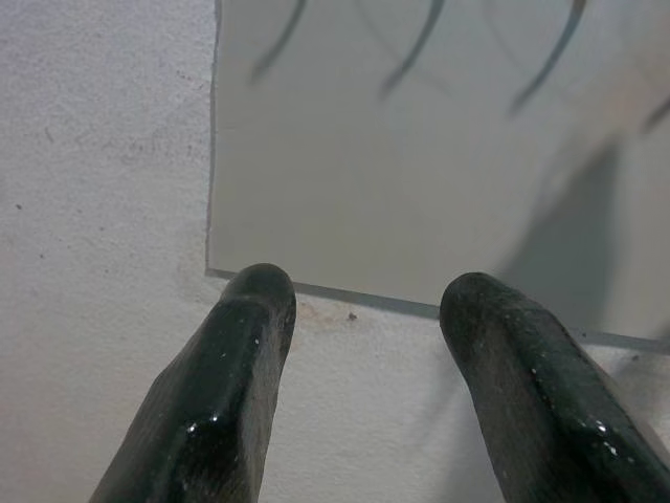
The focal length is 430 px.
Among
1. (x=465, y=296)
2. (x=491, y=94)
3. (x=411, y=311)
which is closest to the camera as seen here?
(x=465, y=296)

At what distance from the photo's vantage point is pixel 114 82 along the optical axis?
0.222 metres

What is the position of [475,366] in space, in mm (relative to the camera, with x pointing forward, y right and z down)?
(87, 28, 23)

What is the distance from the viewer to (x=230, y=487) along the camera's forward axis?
2.38 inches

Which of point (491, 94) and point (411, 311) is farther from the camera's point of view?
point (411, 311)

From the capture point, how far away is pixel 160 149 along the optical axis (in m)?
0.233

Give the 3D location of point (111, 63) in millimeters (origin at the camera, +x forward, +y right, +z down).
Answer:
(219, -119, -97)

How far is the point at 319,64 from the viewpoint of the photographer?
0.206m

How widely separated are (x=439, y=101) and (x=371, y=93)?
0.033 metres

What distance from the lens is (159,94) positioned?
0.222m

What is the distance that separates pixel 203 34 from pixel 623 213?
22.8cm

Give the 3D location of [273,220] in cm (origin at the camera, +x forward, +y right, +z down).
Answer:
(23.8, -3.7, -1.7)

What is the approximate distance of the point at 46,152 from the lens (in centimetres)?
24.2

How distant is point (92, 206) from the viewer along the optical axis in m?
0.251

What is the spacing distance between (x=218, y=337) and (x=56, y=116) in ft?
0.763

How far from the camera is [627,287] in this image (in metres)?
0.228

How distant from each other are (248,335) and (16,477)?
41.4cm

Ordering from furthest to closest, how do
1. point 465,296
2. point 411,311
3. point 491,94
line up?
point 411,311, point 491,94, point 465,296

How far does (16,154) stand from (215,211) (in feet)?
0.397

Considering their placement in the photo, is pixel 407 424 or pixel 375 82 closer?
pixel 375 82

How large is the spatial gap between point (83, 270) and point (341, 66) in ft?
0.664

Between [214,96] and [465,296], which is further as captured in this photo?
[214,96]

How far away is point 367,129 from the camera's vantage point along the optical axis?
0.214 metres
